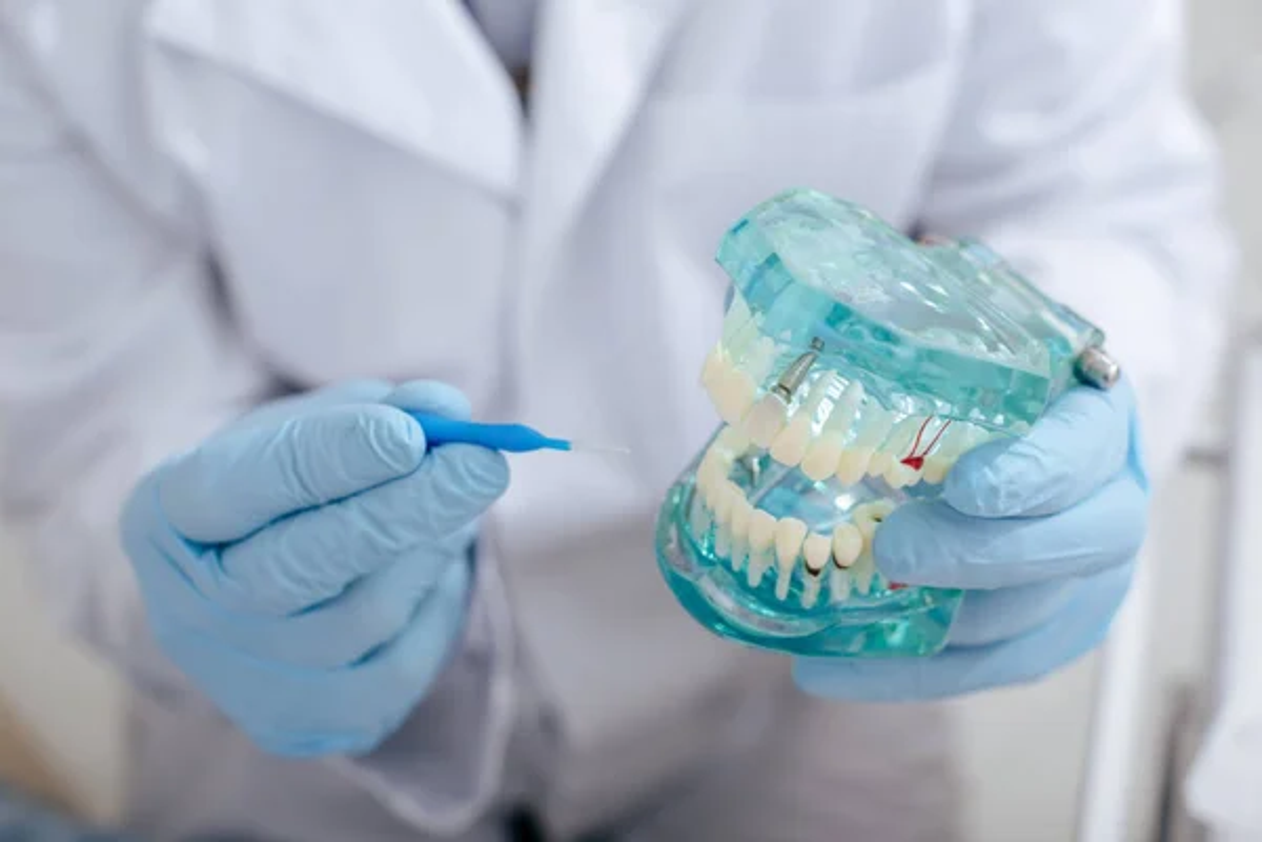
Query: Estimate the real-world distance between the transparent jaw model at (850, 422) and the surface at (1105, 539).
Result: ~0.078 meters
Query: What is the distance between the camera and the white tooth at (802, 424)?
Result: Close to 0.418 meters.
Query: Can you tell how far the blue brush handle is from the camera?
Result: It's roughly 0.436 meters from the lens.
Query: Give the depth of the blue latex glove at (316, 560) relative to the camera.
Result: Around 0.470 meters.
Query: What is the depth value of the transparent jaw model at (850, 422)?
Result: Estimated at 0.425 meters.
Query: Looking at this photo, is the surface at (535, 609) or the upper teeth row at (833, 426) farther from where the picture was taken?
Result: The surface at (535, 609).
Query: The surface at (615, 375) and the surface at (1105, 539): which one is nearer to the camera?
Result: It looks like the surface at (1105, 539) is nearer.
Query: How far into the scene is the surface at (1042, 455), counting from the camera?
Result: Estimated at 0.437 meters.
